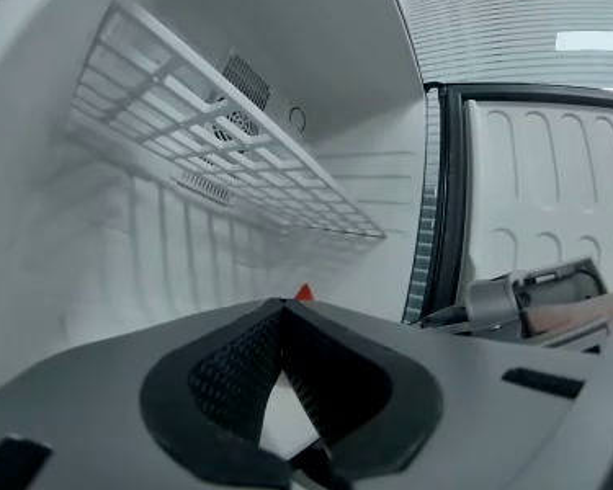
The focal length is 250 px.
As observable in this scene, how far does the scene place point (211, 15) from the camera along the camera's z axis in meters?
0.21

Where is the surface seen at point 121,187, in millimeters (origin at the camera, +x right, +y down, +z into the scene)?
(-178, -47, 195)

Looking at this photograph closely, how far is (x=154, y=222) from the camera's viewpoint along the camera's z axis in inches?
9.19

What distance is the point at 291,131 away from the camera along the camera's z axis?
0.38 meters

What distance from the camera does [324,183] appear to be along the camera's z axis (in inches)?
7.14

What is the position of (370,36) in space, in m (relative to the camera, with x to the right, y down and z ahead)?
(0.091, -0.257, 0.239)

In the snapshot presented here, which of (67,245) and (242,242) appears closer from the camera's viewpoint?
(67,245)

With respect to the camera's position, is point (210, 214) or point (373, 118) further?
point (373, 118)

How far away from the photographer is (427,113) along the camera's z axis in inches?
13.25

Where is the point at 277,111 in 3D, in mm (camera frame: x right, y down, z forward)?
(-44, -209, 348)

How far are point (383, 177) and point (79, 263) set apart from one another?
1.269 feet

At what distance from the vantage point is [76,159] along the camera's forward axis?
153 mm

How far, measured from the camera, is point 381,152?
36.1 cm

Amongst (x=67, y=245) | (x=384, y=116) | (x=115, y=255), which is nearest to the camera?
(x=67, y=245)

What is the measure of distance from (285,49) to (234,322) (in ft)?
1.16

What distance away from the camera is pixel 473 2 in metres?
0.40

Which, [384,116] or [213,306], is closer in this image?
[213,306]

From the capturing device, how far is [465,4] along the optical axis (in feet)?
1.36

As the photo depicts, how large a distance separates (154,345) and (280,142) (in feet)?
0.37

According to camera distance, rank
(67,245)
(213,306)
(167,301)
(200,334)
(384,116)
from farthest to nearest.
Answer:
(384,116), (213,306), (167,301), (67,245), (200,334)

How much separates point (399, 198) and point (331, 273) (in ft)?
0.48

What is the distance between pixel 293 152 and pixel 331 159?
284 millimetres

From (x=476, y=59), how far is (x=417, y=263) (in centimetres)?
49.1
